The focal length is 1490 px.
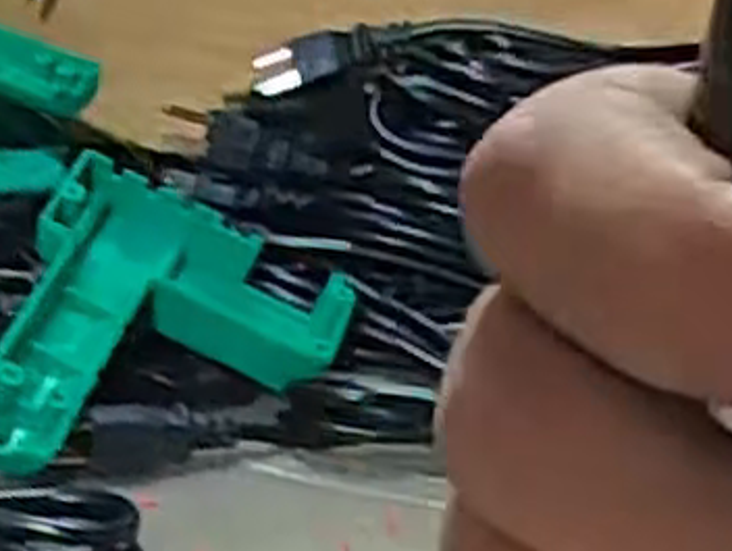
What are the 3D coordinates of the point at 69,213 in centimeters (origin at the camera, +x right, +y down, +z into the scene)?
(-11.0, -2.3, 55.3)

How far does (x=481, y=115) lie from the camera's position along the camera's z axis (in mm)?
611

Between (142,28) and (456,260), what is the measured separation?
205 millimetres

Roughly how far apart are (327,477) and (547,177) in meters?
0.383

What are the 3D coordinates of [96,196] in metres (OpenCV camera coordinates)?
(-0.104, -0.030, 0.574)

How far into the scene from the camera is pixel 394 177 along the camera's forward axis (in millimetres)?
611

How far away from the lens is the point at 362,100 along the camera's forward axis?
64.4 cm

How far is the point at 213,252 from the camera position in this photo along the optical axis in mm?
577

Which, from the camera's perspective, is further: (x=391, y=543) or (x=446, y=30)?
(x=446, y=30)

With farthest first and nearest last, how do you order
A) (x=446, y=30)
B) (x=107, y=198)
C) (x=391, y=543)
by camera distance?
(x=446, y=30)
(x=107, y=198)
(x=391, y=543)

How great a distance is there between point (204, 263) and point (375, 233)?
7.6 centimetres

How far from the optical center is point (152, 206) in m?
0.576

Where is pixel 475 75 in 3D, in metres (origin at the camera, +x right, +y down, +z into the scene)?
(0.044, -0.081, 0.619)

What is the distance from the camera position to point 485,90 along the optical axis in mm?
616

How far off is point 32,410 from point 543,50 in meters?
0.265

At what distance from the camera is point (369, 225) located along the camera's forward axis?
0.614 m

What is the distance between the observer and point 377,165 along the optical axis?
2.038 ft

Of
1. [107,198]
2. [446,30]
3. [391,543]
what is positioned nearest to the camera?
[391,543]

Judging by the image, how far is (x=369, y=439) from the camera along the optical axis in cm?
52.1

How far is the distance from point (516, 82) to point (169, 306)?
17.2cm

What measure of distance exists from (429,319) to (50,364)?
0.544ft

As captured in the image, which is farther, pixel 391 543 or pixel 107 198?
pixel 107 198
